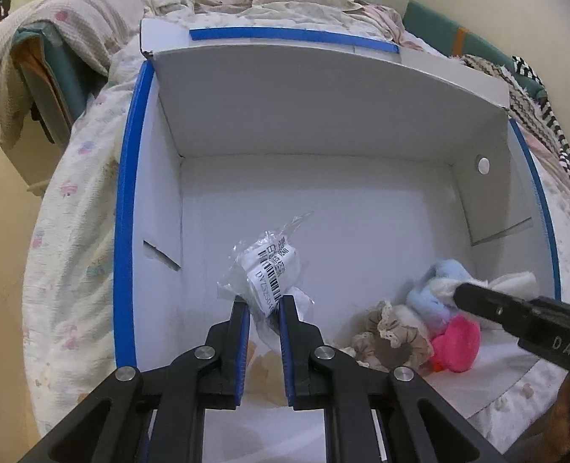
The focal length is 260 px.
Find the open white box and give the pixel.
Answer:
[309,124]

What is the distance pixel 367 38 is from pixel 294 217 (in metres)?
0.34

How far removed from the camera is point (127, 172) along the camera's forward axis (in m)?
0.10

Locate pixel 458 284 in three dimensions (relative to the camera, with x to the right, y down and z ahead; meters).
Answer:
(0.117, 0.035, 0.144)

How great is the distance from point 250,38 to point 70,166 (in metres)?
0.30

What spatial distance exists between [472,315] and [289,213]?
0.17 meters

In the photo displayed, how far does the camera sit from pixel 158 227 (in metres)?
0.14

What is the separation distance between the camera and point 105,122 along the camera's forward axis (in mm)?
284

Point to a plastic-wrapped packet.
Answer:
[271, 272]

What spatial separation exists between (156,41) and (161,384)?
0.620 feet

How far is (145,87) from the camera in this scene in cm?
11.4

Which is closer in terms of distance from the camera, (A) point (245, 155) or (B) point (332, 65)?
(B) point (332, 65)

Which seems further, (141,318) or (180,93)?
(180,93)

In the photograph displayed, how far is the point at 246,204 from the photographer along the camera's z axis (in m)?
0.23

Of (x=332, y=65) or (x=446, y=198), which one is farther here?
(x=446, y=198)

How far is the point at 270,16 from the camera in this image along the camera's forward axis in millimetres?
632

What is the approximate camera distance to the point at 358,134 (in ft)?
0.74

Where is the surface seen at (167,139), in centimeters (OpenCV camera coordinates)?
(-8.9, -7.1, 17.6)

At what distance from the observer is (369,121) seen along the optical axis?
206 mm
